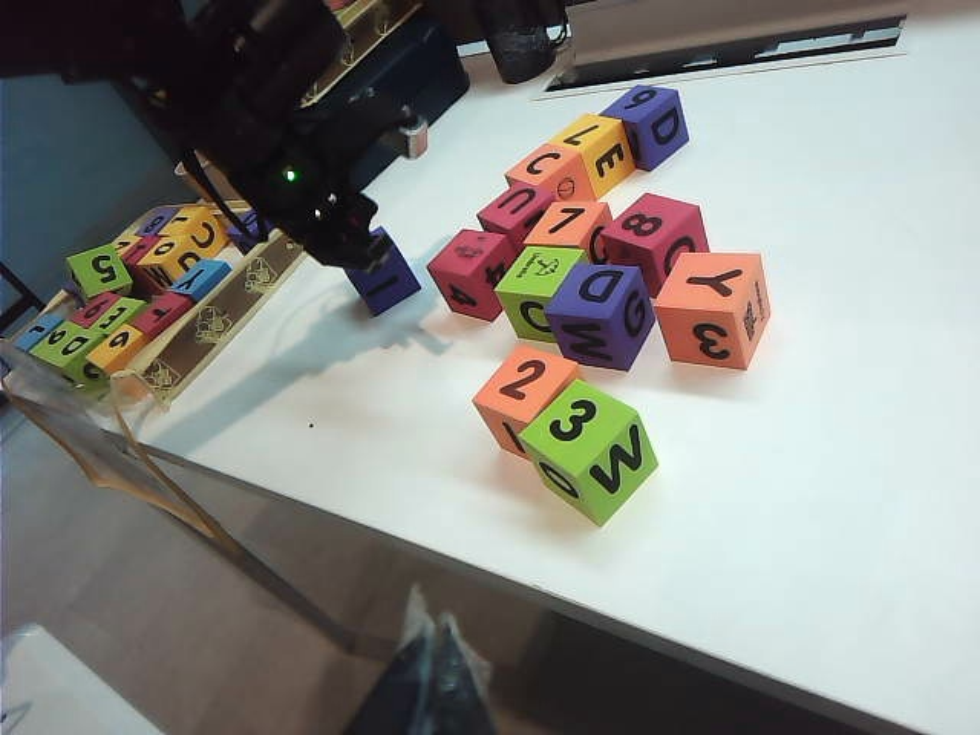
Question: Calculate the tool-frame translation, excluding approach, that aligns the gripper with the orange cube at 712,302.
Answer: To line the gripper up with the orange cube at 712,302 in its own frame, it should move 5.0 inches right and 4.0 inches down.

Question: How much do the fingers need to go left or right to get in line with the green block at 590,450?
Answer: For the green block at 590,450: 2.1 inches right.

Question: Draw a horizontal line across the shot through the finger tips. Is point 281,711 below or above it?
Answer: In the shot, point 281,711 is below the finger tips.

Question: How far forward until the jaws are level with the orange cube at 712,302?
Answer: 12.2 inches forward.

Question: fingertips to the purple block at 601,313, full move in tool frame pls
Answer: Shift 2.6 inches right, 4.8 inches down and 13.1 inches forward.

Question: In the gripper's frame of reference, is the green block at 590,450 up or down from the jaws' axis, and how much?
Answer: In the gripper's own frame, the vertical correction needed to align with the green block at 590,450 is 5.9 inches down.

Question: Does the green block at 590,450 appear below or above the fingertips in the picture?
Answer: The green block at 590,450 appears above the fingertips in the picture.

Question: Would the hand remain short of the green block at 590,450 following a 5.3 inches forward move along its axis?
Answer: Yes.

